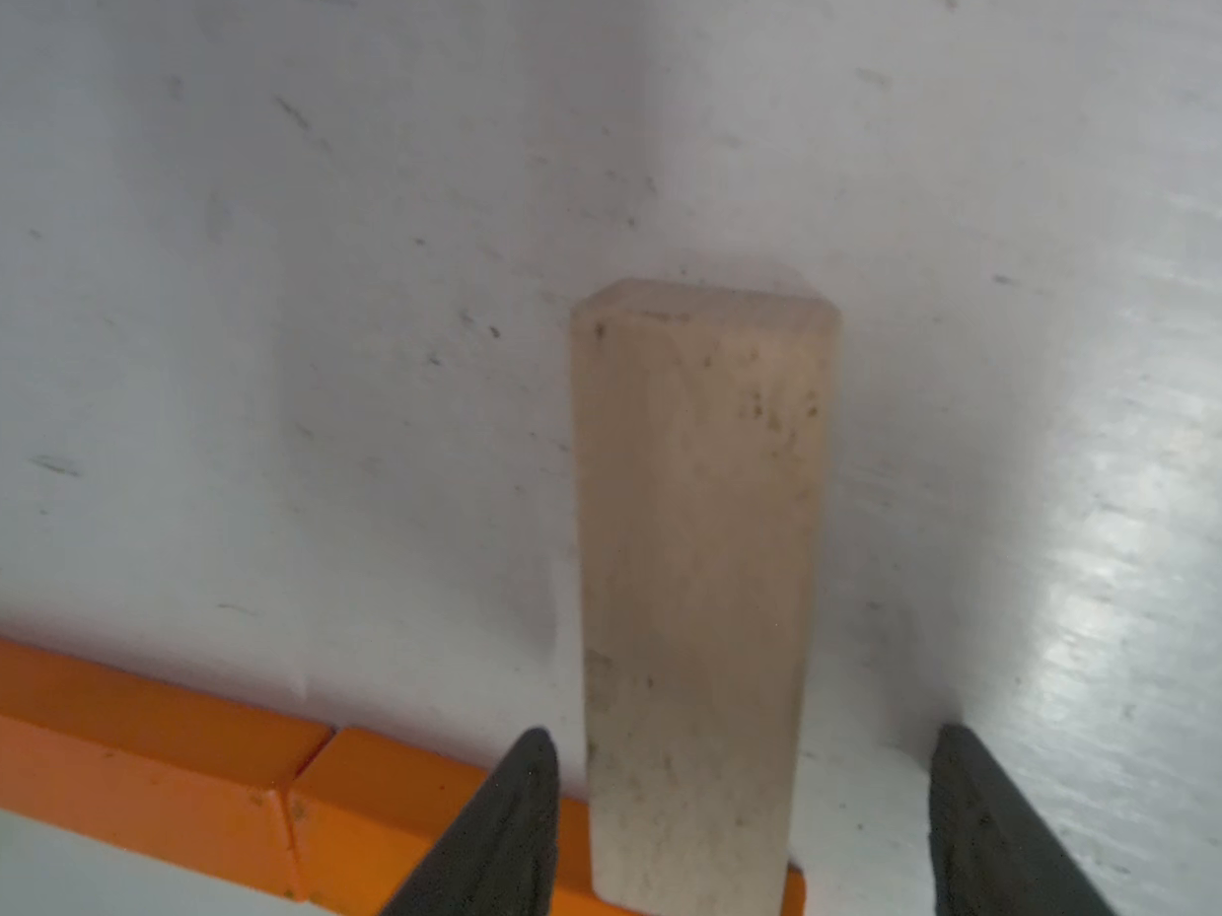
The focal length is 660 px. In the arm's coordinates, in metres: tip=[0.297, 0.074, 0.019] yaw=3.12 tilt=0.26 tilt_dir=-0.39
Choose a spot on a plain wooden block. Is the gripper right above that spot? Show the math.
Plain wooden block: pixel (700, 368)
Where the gripper would land: (730, 750)
Error right in the image ≈ -0.002 m
Error up in the image ≈ 0.058 m
Image right, in the arm's axes = (cos(yaw), sin(yaw)) = (cos(3.12), sin(3.12)) = (-1.000, 0.022)
Image up, in the arm's axes = (-sin(yaw), cos(yaw)) = (-0.022, -1.000)
Move = error right × image right + error up × image up = -0.002 × (-1.000, 0.022) + 0.058 × (-0.022, -1.000) = (0.001, -0.058) m
New position = tip + move = (0.297, 0.074) + (0.001, -0.058) = (0.298, 0.016) m
Distance to move = √(0.001² + (-0.058)²) = 0.058 m
Lined up (within 0.02 m)? 0.058 ≥ 0.02, so no
